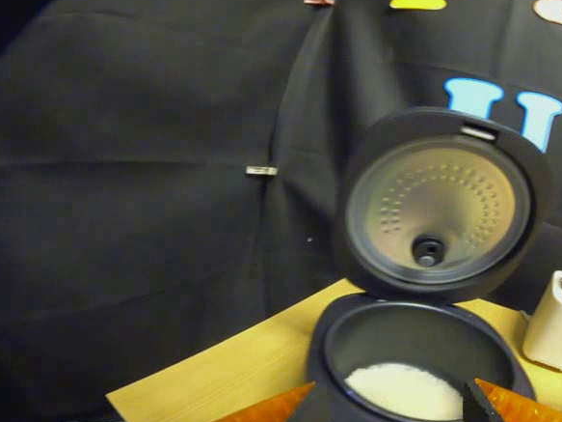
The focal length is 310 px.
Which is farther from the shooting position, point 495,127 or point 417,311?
point 417,311

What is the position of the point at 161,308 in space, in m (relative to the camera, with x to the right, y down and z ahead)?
(-0.360, 0.283, 0.792)

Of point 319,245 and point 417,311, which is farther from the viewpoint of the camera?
point 319,245

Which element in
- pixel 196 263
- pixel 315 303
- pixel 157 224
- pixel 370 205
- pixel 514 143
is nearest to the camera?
pixel 514 143

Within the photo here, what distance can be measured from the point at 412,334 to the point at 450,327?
5.0cm

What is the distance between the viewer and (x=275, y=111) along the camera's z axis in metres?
0.99

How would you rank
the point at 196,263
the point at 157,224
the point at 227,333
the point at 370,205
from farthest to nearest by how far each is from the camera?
the point at 227,333 → the point at 196,263 → the point at 157,224 → the point at 370,205

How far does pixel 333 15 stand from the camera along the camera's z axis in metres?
0.93

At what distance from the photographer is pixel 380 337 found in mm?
328

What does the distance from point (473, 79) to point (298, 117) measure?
56.5 cm

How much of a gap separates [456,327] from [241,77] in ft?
2.88

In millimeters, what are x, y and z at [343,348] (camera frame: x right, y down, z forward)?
(58, 164, 292)

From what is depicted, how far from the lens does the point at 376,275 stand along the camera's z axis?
34.0 cm

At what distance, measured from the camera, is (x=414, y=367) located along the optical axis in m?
0.32

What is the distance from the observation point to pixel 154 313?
77.2 centimetres

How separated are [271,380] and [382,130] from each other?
0.38 meters

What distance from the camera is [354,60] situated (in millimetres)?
877

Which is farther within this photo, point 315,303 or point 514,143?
point 315,303

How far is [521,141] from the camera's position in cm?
20.5

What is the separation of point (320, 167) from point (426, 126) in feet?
2.34

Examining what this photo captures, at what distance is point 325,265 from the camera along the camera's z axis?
3.132 ft

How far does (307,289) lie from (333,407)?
81.4cm

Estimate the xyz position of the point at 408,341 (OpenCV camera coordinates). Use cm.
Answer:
(15.0, 18.6, 32.8)
